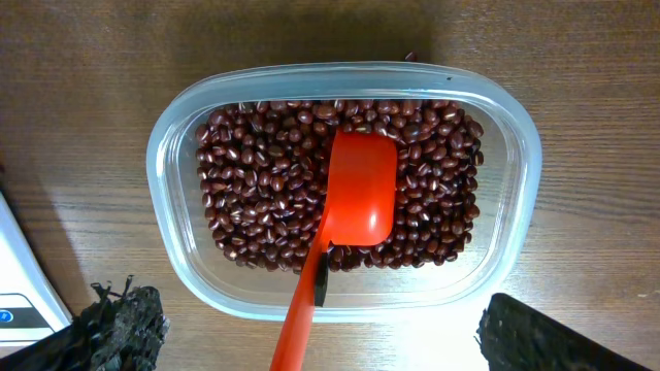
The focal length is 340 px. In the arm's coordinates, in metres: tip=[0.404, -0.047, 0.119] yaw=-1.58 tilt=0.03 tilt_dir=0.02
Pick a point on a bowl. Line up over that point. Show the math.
Bowl: at (374, 294)
Where the gripper would land: (327, 219)
Offset right in the picture ≈ 0.025 m
Offset up in the picture ≈ -0.053 m
Picture right, in the arm's axes = (cos(yaw), sin(yaw)) = (cos(-1.58), sin(-1.58)) = (-0.009, -1.000)
Picture up, in the arm's axes = (-sin(yaw), cos(yaw)) = (1.000, -0.009)
Move = offset right * picture right + offset up * picture up = 0.025 * (-0.009, -1.000) + (-0.053) * (1.000, -0.009) = (-0.053, -0.025) m
Target = tip + move = (0.404, -0.047) + (-0.053, -0.025) = (0.351, -0.072) m
Distance to move = sqrt((-0.053)^2 + (-0.025)^2) = 0.059 m
Lined up before moving (within 0.02 m)? 0.059 >= 0.02, so no
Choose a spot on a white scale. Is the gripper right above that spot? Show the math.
White scale: at (35, 315)
Where the gripper would land: (327, 219)
Offset right in the picture ≈ -0.216 m
Offset up in the picture ≈ -0.118 m
Picture right, in the arm's axes = (cos(yaw), sin(yaw)) = (cos(-1.58), sin(-1.58)) = (-0.009, -1.000)
Picture up, in the arm's axes = (-sin(yaw), cos(yaw)) = (1.000, -0.009)
Move = offset right * picture right + offset up * picture up = -0.216 * (-0.009, -1.000) + (-0.118) * (1.000, -0.009) = (-0.116, 0.217) m
Target = tip + move = (0.404, -0.047) + (-0.116, 0.217) = (0.288, 0.170) m
Distance to move = sqrt((-0.116)^2 + 0.217^2) = 0.246 m
Lined up (within 0.02 m)? 0.246 >= 0.02, so no
